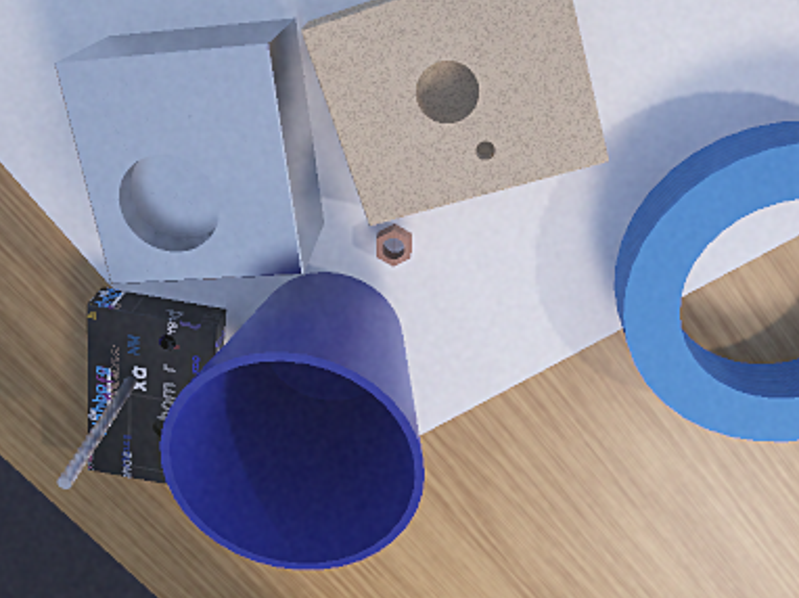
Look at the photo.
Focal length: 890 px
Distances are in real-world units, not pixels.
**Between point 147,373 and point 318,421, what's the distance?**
7.1 cm

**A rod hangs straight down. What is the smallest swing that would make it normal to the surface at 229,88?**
0 deg

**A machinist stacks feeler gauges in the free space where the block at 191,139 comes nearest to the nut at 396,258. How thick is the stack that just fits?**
2.0 cm

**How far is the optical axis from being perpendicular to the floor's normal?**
63 deg

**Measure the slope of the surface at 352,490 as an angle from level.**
81 deg

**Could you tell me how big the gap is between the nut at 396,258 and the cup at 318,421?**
1.3 cm

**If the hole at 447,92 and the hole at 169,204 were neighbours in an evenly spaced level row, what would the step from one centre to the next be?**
9.3 cm

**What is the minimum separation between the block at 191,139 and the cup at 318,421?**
1.3 cm

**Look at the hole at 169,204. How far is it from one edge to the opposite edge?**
3.3 cm

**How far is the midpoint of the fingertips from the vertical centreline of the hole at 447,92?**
3.8 cm

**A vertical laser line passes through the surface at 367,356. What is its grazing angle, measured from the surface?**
9 deg

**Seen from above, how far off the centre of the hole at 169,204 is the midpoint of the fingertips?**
7.6 cm

